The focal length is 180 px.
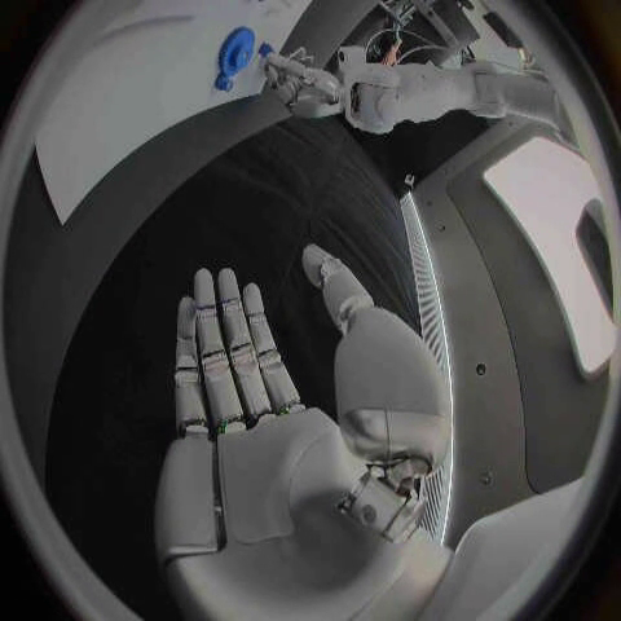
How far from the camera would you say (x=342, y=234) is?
1.00 m

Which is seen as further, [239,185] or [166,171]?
[239,185]

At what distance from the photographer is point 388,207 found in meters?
1.81

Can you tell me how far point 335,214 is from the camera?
40.63 inches

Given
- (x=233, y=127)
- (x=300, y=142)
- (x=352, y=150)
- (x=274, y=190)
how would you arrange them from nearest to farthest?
(x=233, y=127)
(x=274, y=190)
(x=300, y=142)
(x=352, y=150)

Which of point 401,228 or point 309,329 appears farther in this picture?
point 401,228

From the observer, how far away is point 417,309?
142.4cm

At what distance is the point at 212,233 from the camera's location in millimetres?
531

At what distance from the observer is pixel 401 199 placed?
2.31m

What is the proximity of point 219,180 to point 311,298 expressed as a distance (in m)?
0.56

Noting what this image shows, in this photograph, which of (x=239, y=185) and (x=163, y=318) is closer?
(x=163, y=318)

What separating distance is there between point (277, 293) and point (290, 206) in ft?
1.33

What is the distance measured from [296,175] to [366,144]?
2036 mm

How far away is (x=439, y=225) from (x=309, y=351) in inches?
82.30

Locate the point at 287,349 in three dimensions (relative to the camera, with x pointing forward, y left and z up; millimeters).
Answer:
(573, 59, -105)

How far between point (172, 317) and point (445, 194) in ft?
9.05

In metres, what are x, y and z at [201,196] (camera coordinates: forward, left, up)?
(0.539, 0.397, 0.349)

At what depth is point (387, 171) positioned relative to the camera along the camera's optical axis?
2.23 metres

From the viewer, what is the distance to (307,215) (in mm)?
857

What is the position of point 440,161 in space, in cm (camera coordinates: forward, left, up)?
(174.7, -198.1, 176.3)

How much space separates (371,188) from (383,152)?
103.0 centimetres

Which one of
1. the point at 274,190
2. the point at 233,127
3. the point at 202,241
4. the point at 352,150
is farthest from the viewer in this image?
the point at 352,150

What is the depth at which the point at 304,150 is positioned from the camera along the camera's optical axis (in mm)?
1082
